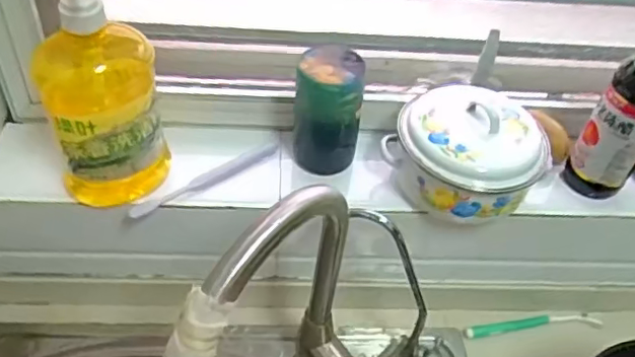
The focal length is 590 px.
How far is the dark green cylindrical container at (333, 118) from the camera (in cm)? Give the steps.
Edge pixels: (333, 45), (323, 175)
Real size across the line of sight ≈ 14.2 cm
Apparent size = √((333 − 323)² + (175 − 45)²) = 130 px
Distance = focal length × real size / apparent size = 590 × 14.2 / 130 = 64.4 cm
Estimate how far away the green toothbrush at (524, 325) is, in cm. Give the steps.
Edge pixels: (462, 331), (596, 318)
Real size across the line of sight ≈ 17.5 cm
Apparent size = √((596 − 462)² + (331 − 318)²) = 135 px
Distance = focal length × real size / apparent size = 590 × 17.5 / 135 = 76.5 cm
